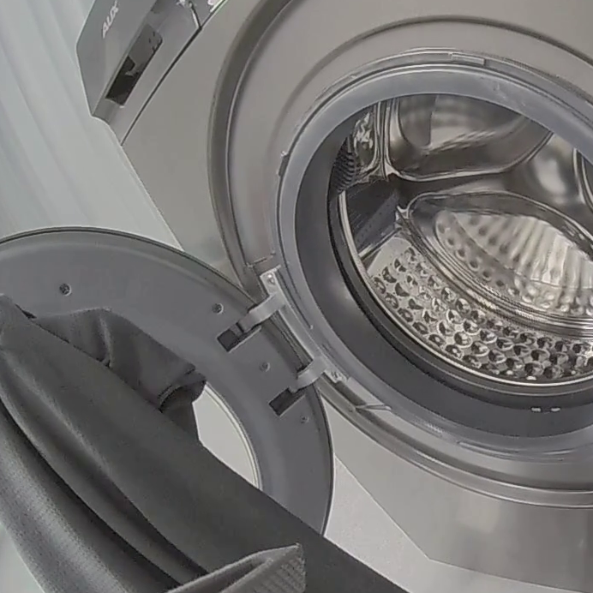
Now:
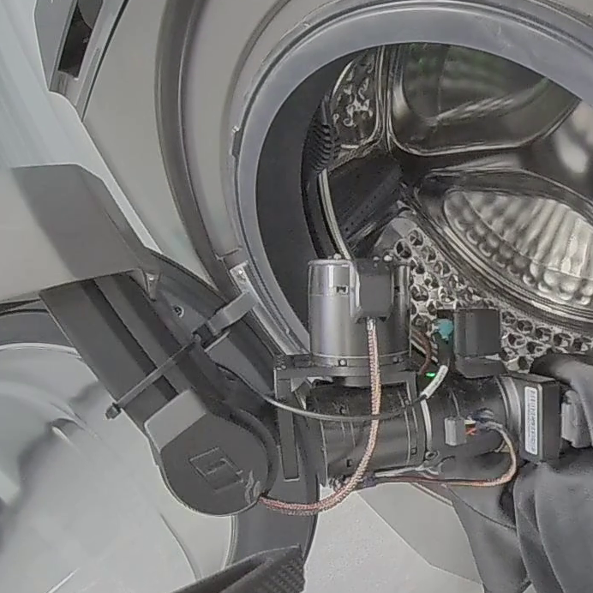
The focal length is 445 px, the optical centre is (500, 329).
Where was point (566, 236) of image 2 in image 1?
[545, 251]
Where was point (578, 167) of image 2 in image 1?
[555, 190]
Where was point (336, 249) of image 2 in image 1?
[350, 259]
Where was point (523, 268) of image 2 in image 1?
[507, 281]
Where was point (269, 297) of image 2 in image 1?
[299, 299]
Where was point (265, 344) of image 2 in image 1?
[288, 341]
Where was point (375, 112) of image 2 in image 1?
[374, 142]
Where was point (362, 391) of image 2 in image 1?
moved
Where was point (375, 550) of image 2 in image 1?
[376, 553]
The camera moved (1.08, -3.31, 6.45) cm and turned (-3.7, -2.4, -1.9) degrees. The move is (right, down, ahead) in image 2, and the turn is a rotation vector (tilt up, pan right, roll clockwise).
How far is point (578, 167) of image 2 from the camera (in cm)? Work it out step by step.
Match in image 1: (555, 190)
Lens distortion: too large to triangulate
Depth by eye ~ 45.1 cm
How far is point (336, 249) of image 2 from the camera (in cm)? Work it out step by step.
Match in image 1: (350, 259)
Lens distortion: too large to triangulate
Depth by eye ~ 35.8 cm
